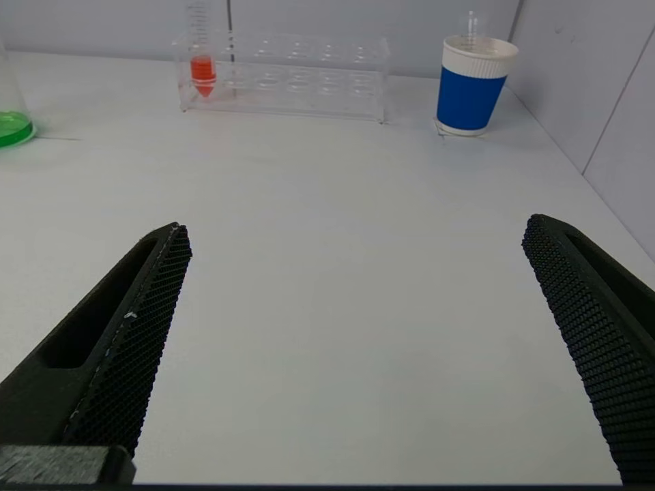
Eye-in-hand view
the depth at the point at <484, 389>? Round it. 25 centimeters
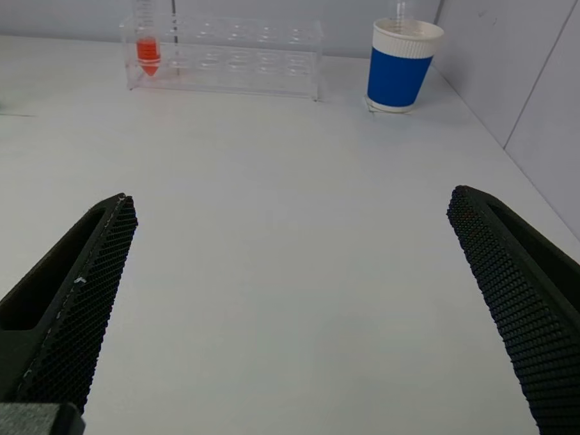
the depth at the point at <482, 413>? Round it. 23 centimeters
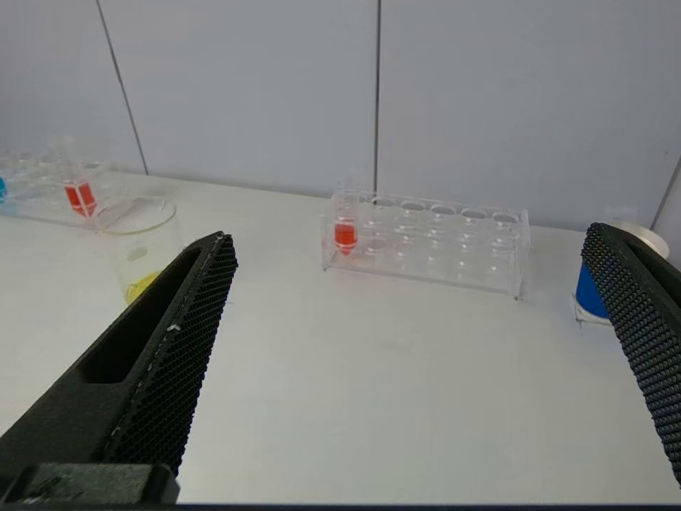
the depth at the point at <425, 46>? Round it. 57 centimeters
